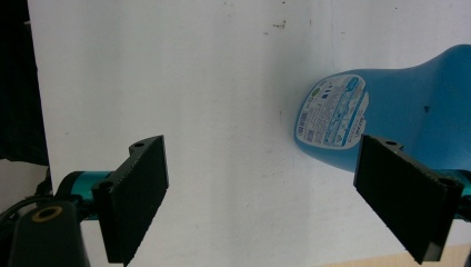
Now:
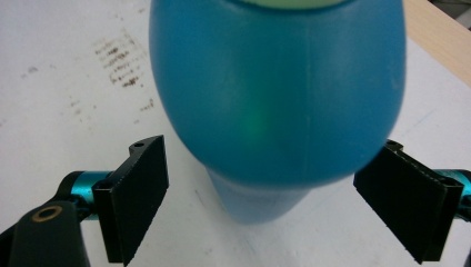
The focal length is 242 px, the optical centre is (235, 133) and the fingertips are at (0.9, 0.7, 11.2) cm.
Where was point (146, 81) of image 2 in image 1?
[288, 1]
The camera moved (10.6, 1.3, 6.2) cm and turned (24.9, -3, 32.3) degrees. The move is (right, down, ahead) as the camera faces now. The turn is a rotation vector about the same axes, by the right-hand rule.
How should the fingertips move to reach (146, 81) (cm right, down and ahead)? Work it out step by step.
Same point in image 1: (288, 1)
Lens distortion: small
With the camera's turn undone = (288, 1) rotated by (-24.9, 3, -32.3) degrees = (251, 103)
Parallax in x = 251 − 146 = 105 px
Pixels from centre = 251 − 235 = 16 px
Depth = (focal length × move right − pixels from centre × move ahead) ÷ parallax = (242 × 10.6 − 16 × 6.2) ÷ 105 = (2565.2 − 99.2) ÷ 105 = 2466 ÷ 105 = 23.5 cm
Right of the camera = (x − centre x) × depth ÷ focal length = (146 − 235) × 23.5 ÷ 242 = -8.6 cm
Down from the camera = (y − centre y) × depth ÷ focal length = (81 − 133) × 23.5 ÷ 242 = -5.0 cm
Offset = (right, down, depth) − fingertips = (-8.6, -5.0, 23.5) − (0.9, 0.7, 11.2) = (-9.5, -5.7, 12.3) cm
Between the fingers? no
